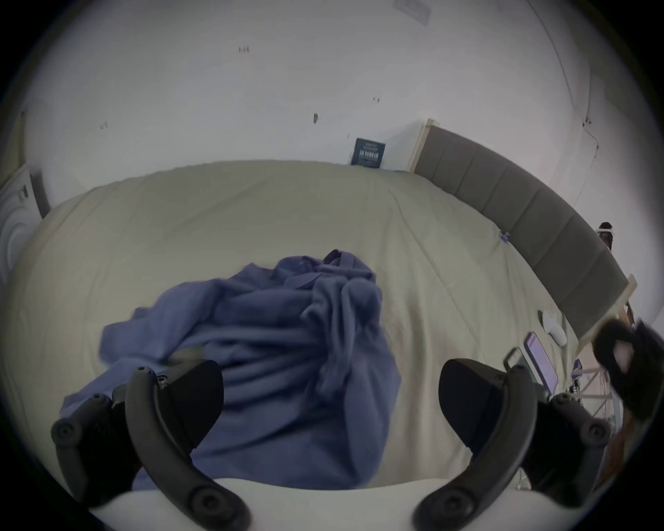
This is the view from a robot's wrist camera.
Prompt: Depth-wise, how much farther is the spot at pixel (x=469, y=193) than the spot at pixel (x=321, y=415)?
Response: approx. 54 centimeters

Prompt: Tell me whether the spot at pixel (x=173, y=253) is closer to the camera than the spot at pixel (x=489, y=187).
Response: yes

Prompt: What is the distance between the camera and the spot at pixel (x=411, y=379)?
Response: approx. 20 centimeters

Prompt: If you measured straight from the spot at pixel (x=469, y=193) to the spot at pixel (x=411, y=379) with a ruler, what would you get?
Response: approx. 83 centimeters

